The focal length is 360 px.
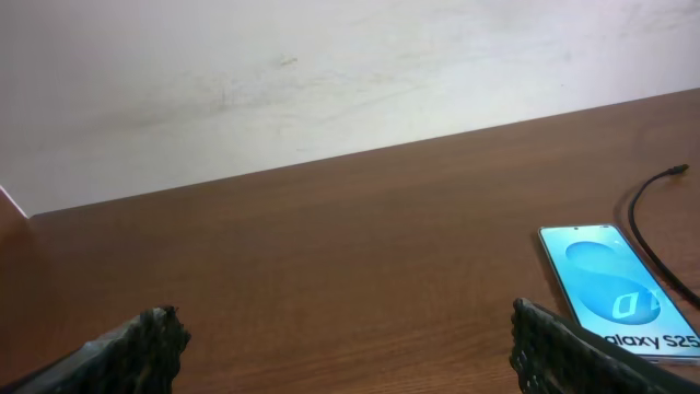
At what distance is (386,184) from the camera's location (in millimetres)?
504

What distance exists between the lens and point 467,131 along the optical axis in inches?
24.24

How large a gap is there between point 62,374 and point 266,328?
26.9cm

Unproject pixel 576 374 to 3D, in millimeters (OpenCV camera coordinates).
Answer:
(47, 37, 73)

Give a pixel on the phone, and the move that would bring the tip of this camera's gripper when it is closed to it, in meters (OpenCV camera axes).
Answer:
(619, 290), offset (0.215, 0.041, 0.184)

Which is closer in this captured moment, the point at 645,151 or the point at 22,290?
the point at 22,290

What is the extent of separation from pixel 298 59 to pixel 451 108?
10.44 inches

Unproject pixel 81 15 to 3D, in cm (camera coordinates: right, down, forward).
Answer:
(-36.8, -24.8, 48.0)

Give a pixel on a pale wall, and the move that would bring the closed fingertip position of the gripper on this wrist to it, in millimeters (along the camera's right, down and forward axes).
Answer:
(273, 76), offset (-118, -221, 454)

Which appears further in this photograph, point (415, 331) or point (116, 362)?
point (415, 331)

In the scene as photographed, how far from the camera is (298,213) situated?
473 mm

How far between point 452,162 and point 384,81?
17.0cm

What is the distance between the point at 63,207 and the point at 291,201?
43.2 cm

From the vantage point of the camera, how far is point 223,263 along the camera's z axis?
40.6 cm

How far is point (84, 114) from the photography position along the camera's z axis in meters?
0.542

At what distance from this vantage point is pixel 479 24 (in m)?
0.541

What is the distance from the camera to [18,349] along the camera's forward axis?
340 mm

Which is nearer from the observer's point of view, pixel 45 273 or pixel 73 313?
pixel 73 313

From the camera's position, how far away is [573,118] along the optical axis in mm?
595
